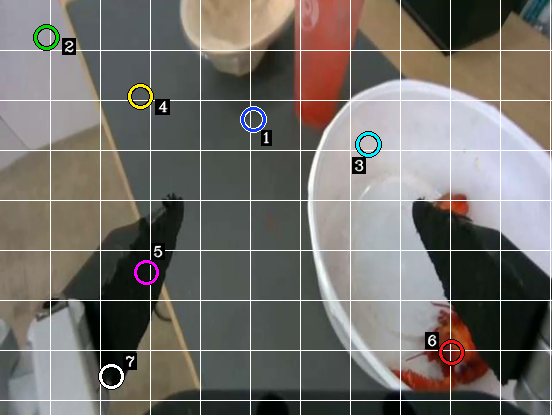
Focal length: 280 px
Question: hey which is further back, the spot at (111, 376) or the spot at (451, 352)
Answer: the spot at (451, 352)

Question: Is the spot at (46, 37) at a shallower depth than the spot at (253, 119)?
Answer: nope

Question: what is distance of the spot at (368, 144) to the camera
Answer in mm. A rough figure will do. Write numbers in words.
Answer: three hundred thirteen millimetres

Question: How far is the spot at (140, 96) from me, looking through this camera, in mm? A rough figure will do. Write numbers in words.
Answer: three hundred ninety-four millimetres

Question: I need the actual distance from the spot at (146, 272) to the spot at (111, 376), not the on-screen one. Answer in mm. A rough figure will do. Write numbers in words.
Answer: twenty-four millimetres

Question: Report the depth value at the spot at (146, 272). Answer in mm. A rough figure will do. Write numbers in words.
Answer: ninety-one millimetres

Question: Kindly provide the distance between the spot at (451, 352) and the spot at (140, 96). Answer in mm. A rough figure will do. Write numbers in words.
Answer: four hundred thirty-six millimetres

